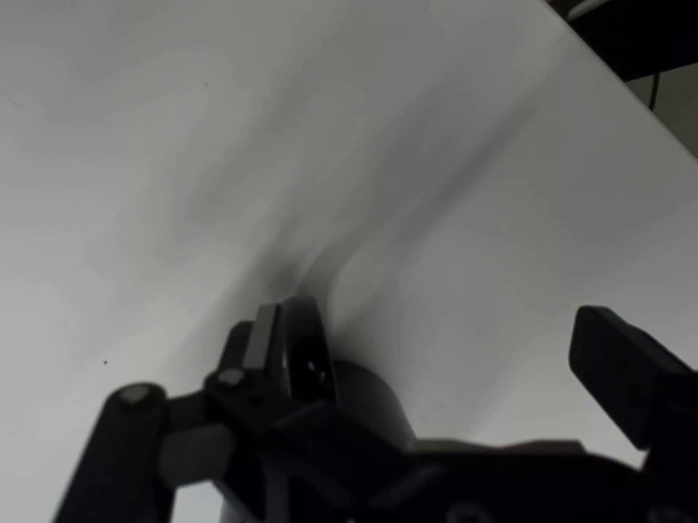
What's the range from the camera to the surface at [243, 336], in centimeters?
Close to 14.9 centimeters.
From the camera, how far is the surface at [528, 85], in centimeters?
It's roughly 23.5 centimeters from the lens.
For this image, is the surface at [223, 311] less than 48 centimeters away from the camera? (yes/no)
yes
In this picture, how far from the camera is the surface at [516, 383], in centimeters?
Somewhere near 26.0 centimeters.
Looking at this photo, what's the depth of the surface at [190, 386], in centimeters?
That's 24.6 centimeters.
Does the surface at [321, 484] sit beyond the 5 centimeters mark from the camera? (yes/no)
yes
